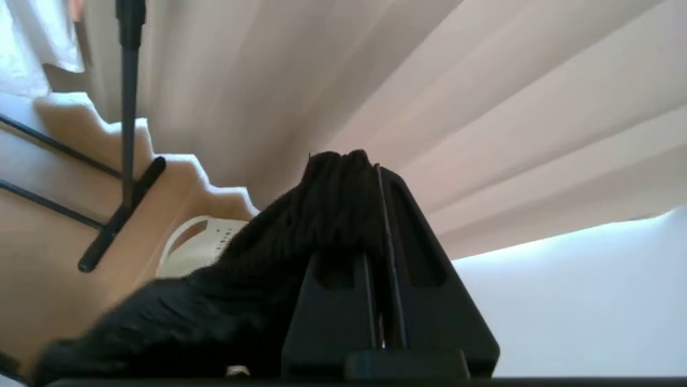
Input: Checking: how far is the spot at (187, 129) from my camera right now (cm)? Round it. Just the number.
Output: 104
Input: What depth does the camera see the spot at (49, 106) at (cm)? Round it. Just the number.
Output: 107
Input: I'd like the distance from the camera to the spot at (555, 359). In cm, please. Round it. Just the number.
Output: 79
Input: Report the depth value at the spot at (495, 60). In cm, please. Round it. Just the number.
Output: 55
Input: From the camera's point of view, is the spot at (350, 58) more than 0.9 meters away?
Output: No.
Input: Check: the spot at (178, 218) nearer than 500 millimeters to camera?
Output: No.
